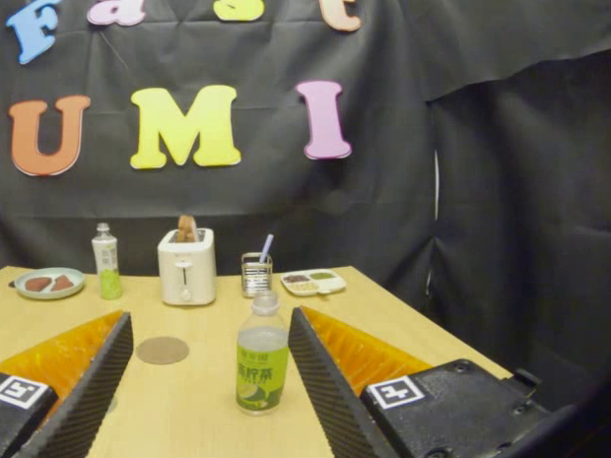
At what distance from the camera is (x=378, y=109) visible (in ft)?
3.420

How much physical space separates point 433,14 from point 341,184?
83.0 centimetres

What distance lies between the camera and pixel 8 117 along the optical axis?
2.180 ft

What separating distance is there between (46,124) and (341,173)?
3.375ft

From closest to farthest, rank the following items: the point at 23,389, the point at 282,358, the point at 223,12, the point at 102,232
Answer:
1. the point at 23,389
2. the point at 282,358
3. the point at 102,232
4. the point at 223,12

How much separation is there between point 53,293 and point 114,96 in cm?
73.6

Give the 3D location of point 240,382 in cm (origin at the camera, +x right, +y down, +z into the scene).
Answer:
(-6.5, 22.8, 35.6)

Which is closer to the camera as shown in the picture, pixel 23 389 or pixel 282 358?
pixel 23 389

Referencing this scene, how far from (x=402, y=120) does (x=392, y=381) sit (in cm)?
112.6

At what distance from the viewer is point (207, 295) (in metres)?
0.709

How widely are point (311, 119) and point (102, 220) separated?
0.777 metres

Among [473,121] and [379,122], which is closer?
[473,121]

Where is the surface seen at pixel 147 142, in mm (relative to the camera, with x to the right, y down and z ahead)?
(-485, -308, 865)

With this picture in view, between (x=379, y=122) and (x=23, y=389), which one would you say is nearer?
(x=23, y=389)

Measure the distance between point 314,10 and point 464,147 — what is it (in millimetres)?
803

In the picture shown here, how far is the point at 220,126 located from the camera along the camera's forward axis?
0.930m

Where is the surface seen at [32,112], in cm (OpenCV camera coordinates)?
(-90.1, -43.6, 70.1)

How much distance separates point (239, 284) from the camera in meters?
0.878

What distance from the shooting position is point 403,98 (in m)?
1.040

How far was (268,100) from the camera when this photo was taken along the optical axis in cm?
96.6

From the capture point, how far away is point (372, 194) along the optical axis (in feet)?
3.585

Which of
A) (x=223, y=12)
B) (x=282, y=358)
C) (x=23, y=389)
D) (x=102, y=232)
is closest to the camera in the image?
(x=23, y=389)

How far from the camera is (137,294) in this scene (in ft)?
2.392
